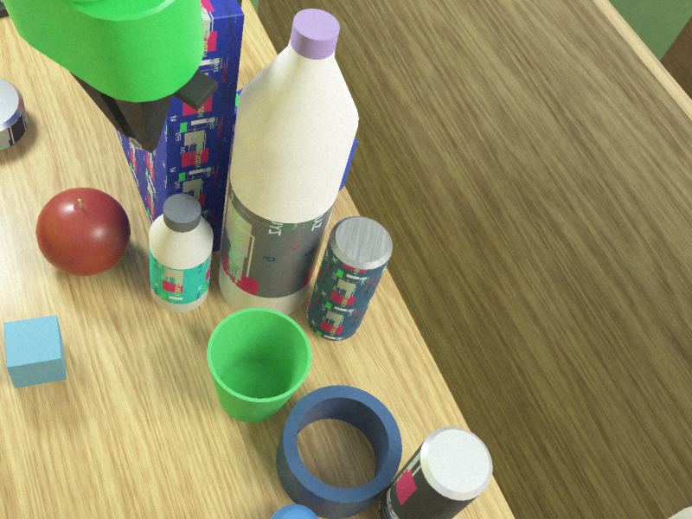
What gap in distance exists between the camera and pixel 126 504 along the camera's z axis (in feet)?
1.96

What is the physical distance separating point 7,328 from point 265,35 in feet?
1.60

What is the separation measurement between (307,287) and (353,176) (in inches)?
32.81

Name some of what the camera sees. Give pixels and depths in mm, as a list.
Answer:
- cup [257, 362]: 680 mm

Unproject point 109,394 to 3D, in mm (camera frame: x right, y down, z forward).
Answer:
(-201, 114, 642)

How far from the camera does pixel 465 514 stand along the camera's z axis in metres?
0.65

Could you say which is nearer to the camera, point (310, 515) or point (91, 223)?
point (310, 515)

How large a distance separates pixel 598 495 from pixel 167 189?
2.412ft

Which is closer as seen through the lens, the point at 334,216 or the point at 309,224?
the point at 309,224

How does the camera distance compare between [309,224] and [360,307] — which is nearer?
[309,224]

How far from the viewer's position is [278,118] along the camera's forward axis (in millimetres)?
510

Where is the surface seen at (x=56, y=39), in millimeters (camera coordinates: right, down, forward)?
(-121, -92, 315)

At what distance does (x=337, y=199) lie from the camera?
0.81 meters

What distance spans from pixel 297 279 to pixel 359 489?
7.35 inches

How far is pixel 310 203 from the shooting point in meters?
0.57

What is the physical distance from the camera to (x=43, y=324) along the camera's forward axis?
2.037 feet

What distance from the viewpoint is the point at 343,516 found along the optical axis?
619mm

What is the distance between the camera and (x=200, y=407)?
65.1 centimetres
